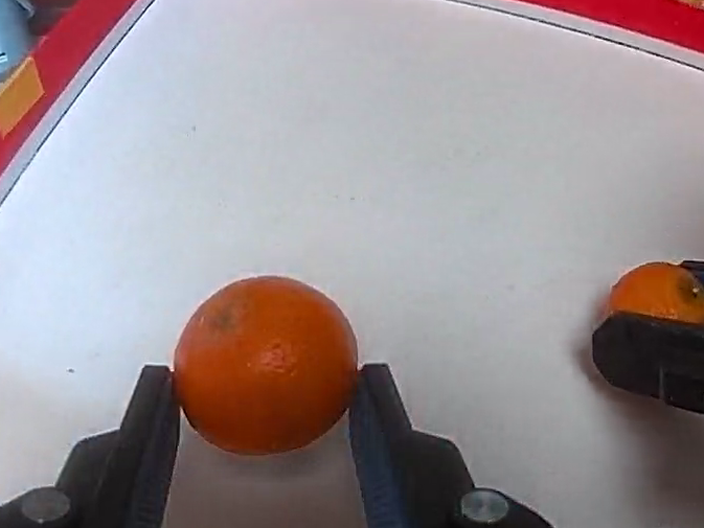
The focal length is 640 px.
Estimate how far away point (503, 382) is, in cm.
14.7
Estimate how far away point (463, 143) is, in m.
0.199
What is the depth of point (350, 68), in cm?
22.3
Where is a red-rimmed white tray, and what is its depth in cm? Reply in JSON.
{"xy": [454, 136], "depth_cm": 20.1}
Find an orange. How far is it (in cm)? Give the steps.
Pixel: (268, 353)
Endpoints: (174, 365), (357, 365)
Apparent size = 357 − 174 = 183 px
Physical size ≈ 3.4 cm
Distance = focal length × physical size / apparent size = 640 × 3.4 / 183 = 11.9 cm
